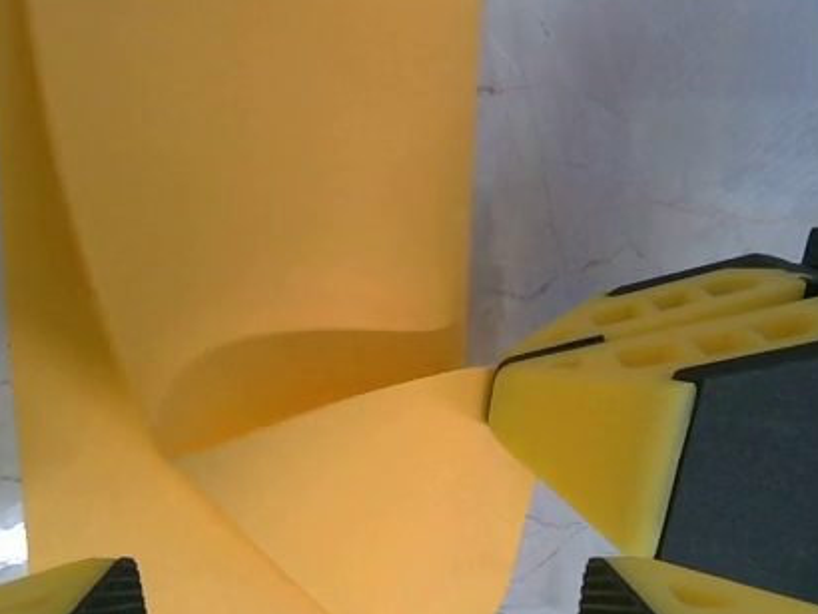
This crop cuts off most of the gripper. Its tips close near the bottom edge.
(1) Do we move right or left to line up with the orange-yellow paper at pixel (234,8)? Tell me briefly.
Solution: I'd say left.
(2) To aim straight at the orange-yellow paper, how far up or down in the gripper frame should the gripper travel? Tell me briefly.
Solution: Offset is 6.0 cm up.
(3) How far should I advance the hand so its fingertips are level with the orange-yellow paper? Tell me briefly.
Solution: Still 5.6 cm.
